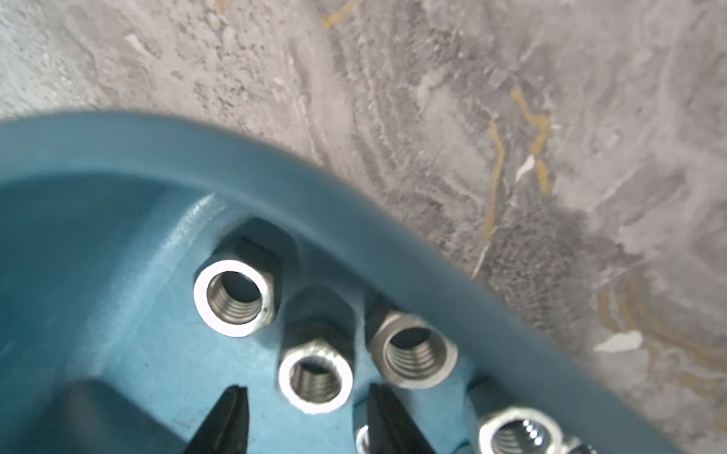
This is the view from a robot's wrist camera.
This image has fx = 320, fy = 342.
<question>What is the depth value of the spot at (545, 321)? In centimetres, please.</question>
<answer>approx. 11.1 centimetres</answer>
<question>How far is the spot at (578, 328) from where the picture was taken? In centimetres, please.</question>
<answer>approx. 11.2 centimetres</answer>
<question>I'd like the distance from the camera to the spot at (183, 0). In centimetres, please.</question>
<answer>approx. 7.8 centimetres</answer>
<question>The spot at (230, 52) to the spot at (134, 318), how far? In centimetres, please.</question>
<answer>approx. 8.5 centimetres</answer>
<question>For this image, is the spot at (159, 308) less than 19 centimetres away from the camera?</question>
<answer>yes</answer>
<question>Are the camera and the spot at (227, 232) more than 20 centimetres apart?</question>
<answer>no</answer>
